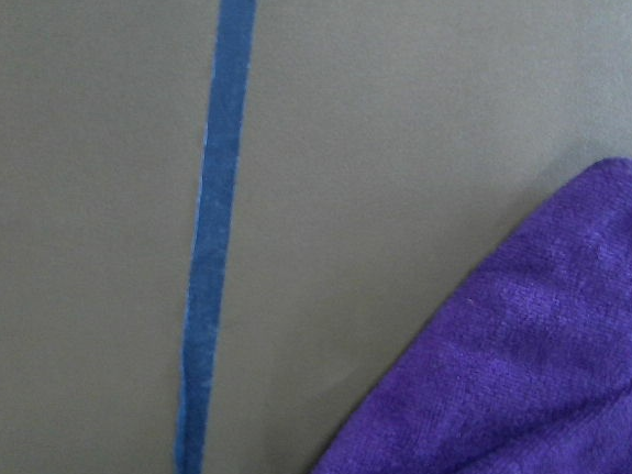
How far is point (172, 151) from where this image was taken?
0.141 meters

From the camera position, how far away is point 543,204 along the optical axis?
15.2 cm

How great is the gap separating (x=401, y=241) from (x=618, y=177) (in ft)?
0.211

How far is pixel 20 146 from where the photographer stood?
0.441 feet

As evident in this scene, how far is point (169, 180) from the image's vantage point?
0.141 m

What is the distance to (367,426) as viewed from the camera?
14.2 cm

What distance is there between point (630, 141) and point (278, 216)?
0.116m

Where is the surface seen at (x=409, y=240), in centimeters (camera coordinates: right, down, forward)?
(2.8, 0.1, 15.4)

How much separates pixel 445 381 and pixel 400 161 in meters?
0.065

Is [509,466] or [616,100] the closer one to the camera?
[509,466]

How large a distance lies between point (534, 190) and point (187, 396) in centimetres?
12.3

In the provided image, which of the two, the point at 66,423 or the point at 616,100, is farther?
the point at 616,100

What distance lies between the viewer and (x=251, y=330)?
0.148 m

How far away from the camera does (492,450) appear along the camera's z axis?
0.478 feet

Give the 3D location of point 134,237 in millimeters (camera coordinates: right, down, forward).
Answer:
(-50, 0, 141)

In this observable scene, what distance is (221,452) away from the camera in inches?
5.88

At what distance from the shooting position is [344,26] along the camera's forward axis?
14.6 centimetres

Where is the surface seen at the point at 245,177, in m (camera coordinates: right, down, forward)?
(-0.020, -0.017, 0.145)

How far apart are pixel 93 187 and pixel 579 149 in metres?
0.147

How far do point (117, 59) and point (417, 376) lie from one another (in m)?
0.120
